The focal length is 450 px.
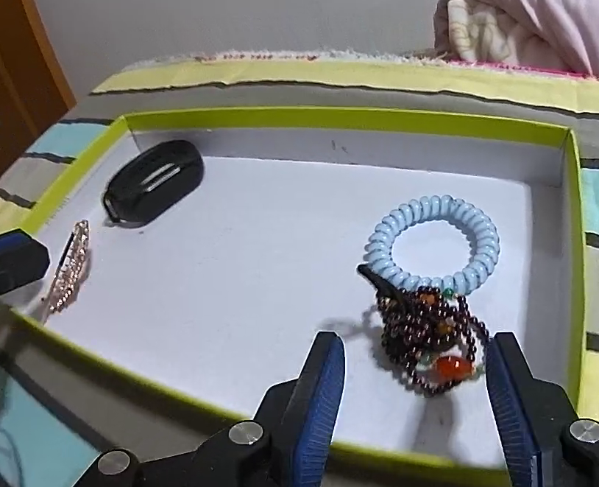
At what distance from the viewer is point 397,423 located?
14.0 cm

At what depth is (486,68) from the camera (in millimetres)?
274

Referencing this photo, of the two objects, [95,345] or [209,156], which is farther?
[209,156]

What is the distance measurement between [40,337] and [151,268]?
7.8 cm

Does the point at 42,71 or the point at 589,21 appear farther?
the point at 42,71

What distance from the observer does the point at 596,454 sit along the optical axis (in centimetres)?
6.0

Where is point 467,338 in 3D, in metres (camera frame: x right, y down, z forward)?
(0.056, 0.033, 0.144)

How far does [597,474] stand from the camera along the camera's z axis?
5.6 cm

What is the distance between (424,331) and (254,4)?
1205 mm

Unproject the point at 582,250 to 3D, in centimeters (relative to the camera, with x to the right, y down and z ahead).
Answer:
(9.1, 0.3, 12.7)

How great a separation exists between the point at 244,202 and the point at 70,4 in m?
1.266

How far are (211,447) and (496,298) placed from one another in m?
0.124

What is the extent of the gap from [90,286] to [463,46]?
494 mm

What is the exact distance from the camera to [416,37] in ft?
3.902

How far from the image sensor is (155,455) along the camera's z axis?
156 millimetres

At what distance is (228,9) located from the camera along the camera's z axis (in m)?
1.134

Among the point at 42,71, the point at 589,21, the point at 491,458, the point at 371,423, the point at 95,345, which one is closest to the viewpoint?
the point at 491,458

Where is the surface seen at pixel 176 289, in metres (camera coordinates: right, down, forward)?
(-0.059, 0.021, 0.209)

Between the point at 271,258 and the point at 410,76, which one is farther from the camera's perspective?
the point at 410,76

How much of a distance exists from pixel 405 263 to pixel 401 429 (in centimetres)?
6.9

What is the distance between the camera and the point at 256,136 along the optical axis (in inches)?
9.97

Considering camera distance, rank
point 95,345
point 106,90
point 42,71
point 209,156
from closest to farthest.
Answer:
point 95,345 < point 209,156 < point 106,90 < point 42,71

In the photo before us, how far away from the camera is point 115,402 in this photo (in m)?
0.177
